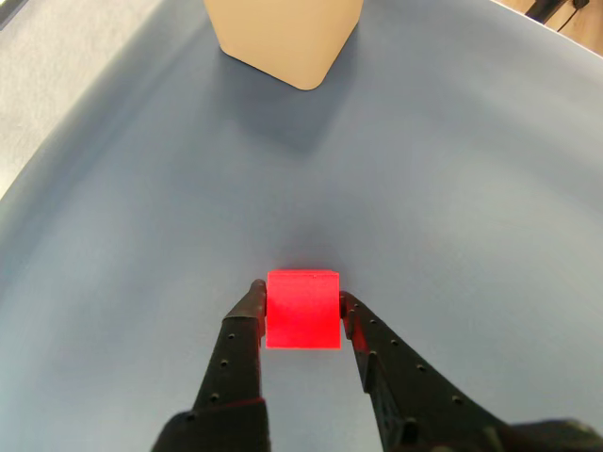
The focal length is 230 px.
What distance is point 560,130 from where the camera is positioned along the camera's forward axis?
169 mm

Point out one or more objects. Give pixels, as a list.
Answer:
- box [284, 34]
- table [452, 189]
- red cube [301, 309]
